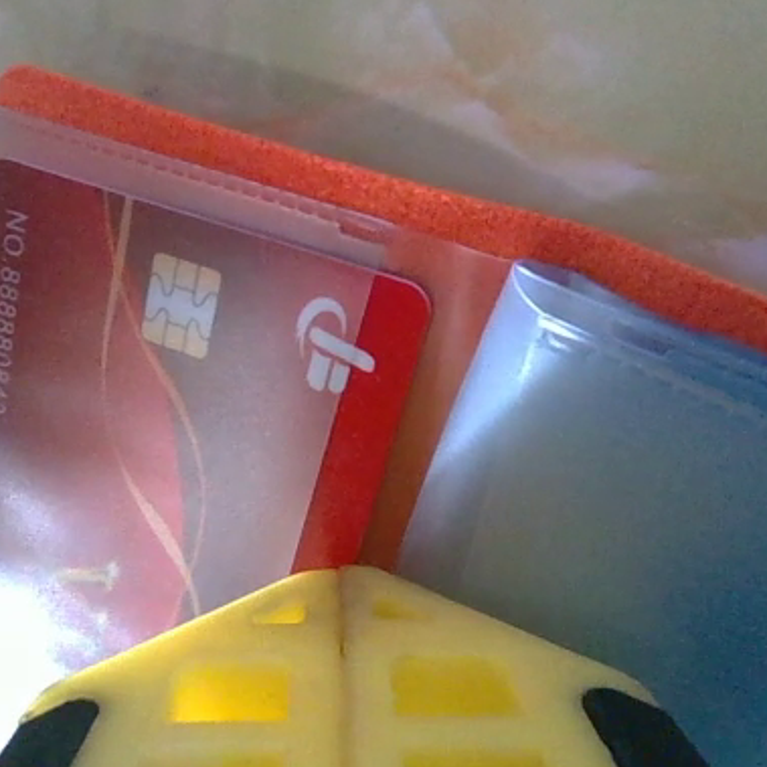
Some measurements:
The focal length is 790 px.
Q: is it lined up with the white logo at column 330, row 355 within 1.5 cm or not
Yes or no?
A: no
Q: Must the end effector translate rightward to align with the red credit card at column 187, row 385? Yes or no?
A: no
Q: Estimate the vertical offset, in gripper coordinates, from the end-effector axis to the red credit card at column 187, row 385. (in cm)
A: Shift 2.6 cm up.
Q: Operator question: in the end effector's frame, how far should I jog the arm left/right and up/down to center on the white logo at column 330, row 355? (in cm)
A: Move 0.1 cm left and 3.1 cm up.
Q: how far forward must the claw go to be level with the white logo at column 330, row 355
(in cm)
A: About 0.6 cm.
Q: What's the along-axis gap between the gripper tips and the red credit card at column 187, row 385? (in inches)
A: 0.3 in along the approach axis.
